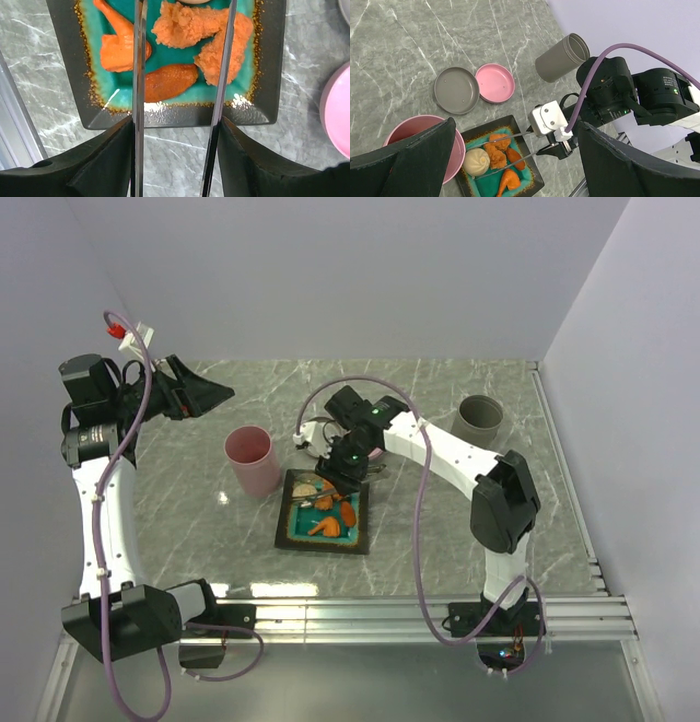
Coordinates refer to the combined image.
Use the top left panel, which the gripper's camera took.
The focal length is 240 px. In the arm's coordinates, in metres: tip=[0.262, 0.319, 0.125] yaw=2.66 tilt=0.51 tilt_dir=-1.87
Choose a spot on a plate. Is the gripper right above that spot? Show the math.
Plate: at (266, 110)
Spot straight below the gripper: (189, 75)
Gap right in the image: about 0.077 m
Gap up in the image: about -0.034 m
Image right, in the arm's axes = (cos(yaw), sin(yaw)) = (cos(2.66), sin(2.66)) = (-0.886, 0.463)
Image up, in the arm's axes = (-sin(yaw), cos(yaw)) = (-0.463, -0.886)
Move = gap right * image right + gap up * image up = 0.077 * (-0.886, 0.463) + (-0.034) * (-0.463, -0.886) = (-0.052, 0.066) m
New position = tip + move = (0.262, 0.319) + (-0.052, 0.066) = (0.210, 0.385) m
Distance to move = sqrt((-0.052)^2 + 0.066^2) = 0.084 m
Lined up (within 0.02 m)? 0.084 >= 0.02, so no
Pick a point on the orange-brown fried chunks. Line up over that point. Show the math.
Orange-brown fried chunks: at (192, 24)
Spot straight below the gripper: (189, 75)
Gap right in the image: about 0.004 m
Gap up in the image: about 0.049 m
Image right, in the arm's axes = (cos(yaw), sin(yaw)) = (cos(2.66), sin(2.66)) = (-0.886, 0.463)
Image up, in the arm's axes = (-sin(yaw), cos(yaw)) = (-0.463, -0.886)
Move = gap right * image right + gap up * image up = 0.004 * (-0.886, 0.463) + 0.049 * (-0.463, -0.886) = (-0.026, -0.042) m
New position = tip + move = (0.262, 0.319) + (-0.026, -0.042) = (0.236, 0.277) m
Distance to move = sqrt((-0.026)^2 + (-0.042)^2) = 0.049 m
Lined up already (within 0.02 m)? 0.049 >= 0.02, so no
